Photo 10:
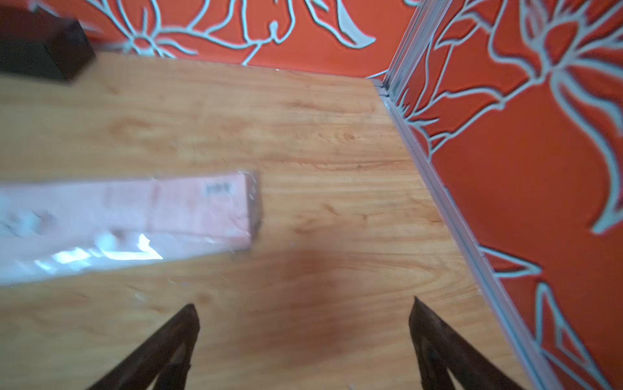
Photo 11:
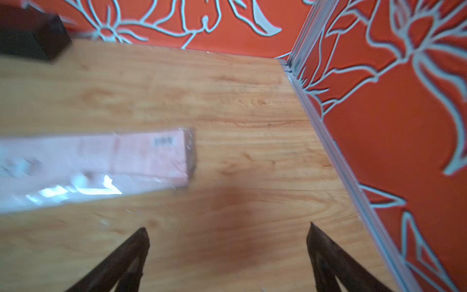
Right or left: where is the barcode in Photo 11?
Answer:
left
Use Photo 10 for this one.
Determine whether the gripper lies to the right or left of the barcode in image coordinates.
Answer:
right
